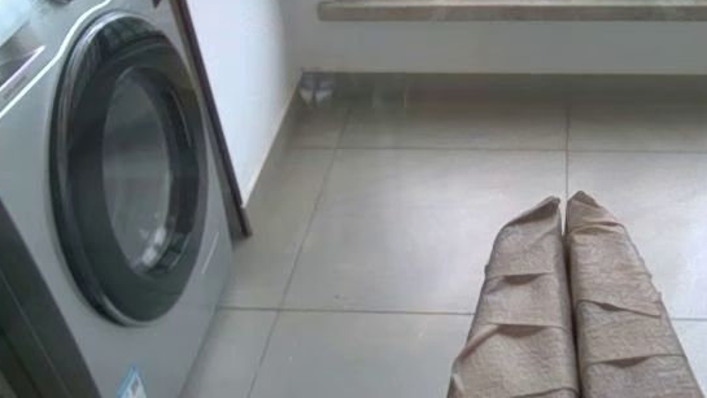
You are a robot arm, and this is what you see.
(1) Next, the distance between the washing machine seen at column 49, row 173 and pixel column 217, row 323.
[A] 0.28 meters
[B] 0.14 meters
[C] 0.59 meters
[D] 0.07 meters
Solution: C
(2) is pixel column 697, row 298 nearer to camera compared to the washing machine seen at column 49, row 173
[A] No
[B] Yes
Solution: A
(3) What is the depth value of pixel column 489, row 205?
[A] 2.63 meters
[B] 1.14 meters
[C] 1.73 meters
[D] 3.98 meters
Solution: C
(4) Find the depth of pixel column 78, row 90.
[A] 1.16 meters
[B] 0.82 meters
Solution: A
